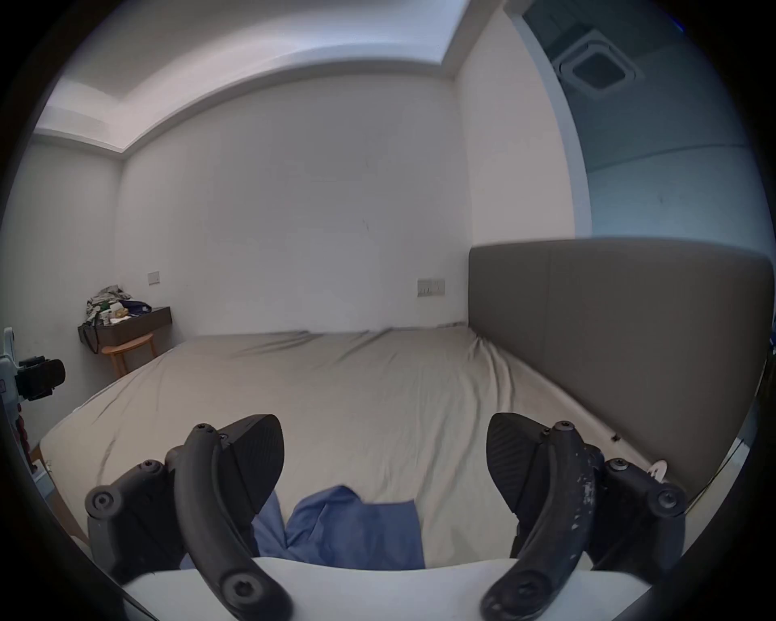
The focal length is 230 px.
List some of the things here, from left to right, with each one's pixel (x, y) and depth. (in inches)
beige bed sheet: [390, 415], 24.5 in
white wall socket: [426, 287], 55.9 in

